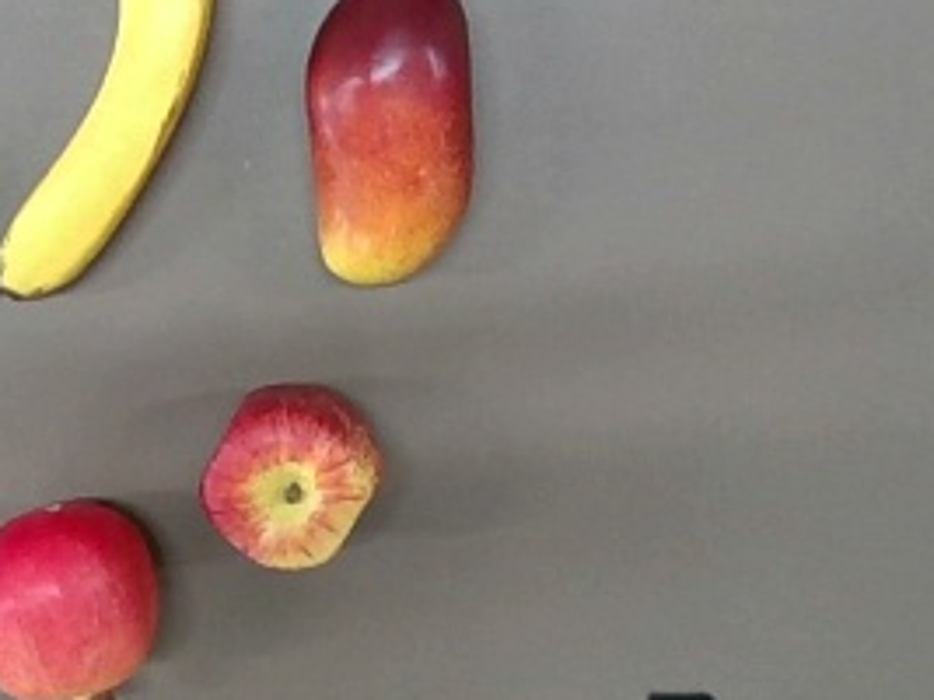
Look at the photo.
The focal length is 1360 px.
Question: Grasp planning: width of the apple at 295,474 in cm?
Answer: Approximately 6.0 centimeters.

